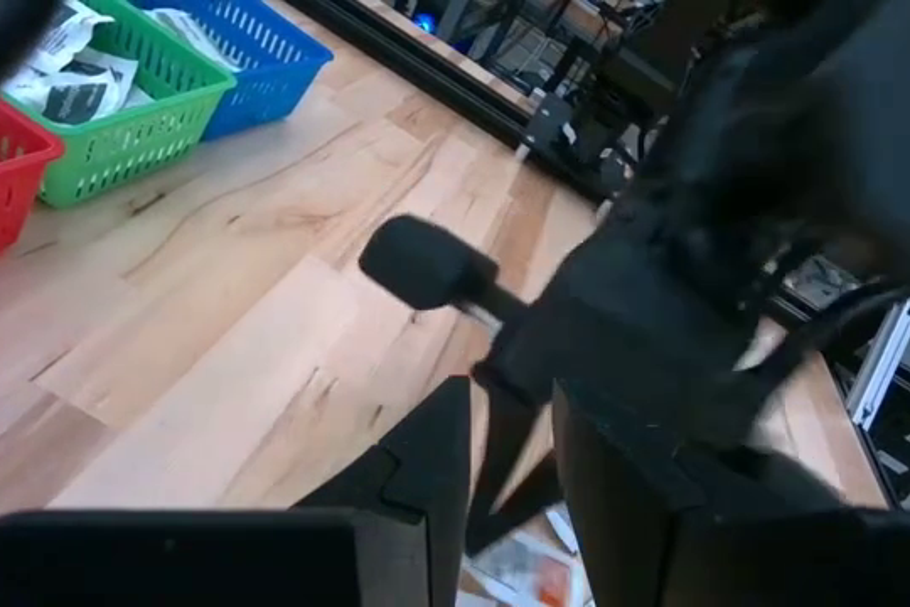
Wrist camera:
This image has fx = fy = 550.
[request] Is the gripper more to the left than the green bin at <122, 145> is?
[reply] No.
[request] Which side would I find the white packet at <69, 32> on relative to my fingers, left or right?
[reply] Should be left.
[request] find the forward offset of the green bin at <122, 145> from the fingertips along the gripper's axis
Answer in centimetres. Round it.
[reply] About 17 centimetres along the axis.
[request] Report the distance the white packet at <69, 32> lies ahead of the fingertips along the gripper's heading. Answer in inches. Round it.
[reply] 9 inches forward.
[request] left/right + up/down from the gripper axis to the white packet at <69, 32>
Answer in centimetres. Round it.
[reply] Go 22 centimetres left and 10 centimetres up.
